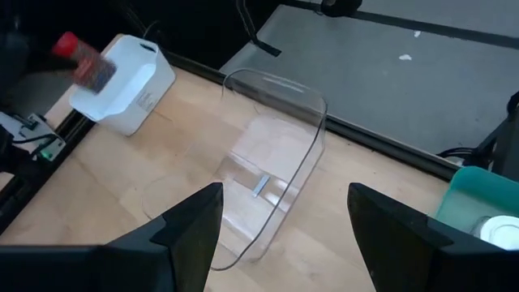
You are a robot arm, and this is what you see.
To keep a napkin apart from the white cap at pixel (x=499, y=228), which side of the photo, right or left, should it be placed on?
Answer:
Left
To push the white cap at pixel (x=499, y=228) away from the gripper, which side of it should your hand go on, right or left, as seen from the camera?
Answer:
Left
